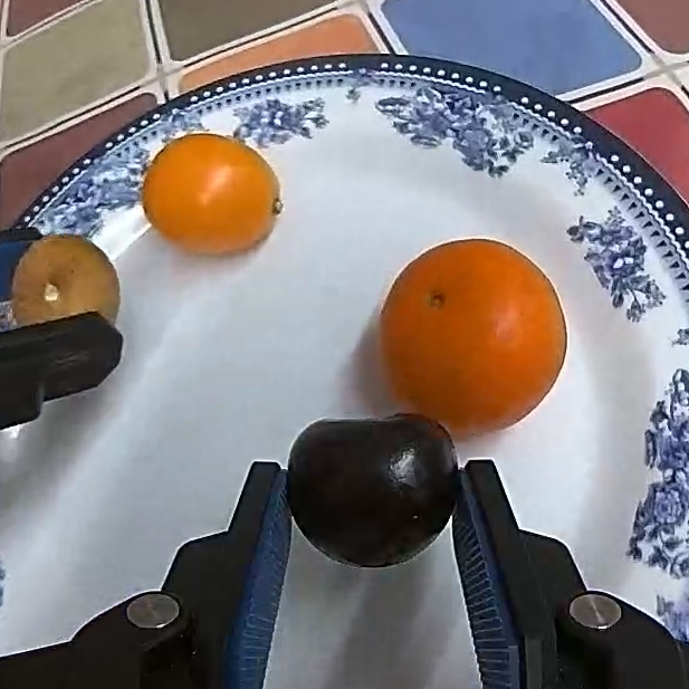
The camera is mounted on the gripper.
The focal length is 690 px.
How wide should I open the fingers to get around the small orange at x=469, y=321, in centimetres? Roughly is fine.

4 centimetres

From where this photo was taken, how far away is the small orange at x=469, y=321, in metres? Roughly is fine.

0.13 metres

